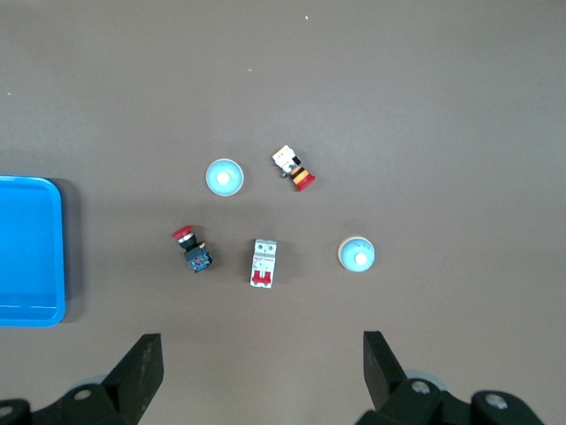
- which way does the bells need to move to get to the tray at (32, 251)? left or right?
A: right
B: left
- B: left
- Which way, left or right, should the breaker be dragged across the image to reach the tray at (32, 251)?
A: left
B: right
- A: left
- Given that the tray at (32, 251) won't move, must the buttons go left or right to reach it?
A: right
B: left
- B: left
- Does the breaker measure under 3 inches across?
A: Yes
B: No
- A: Yes
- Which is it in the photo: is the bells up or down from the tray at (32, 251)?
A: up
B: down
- A: up
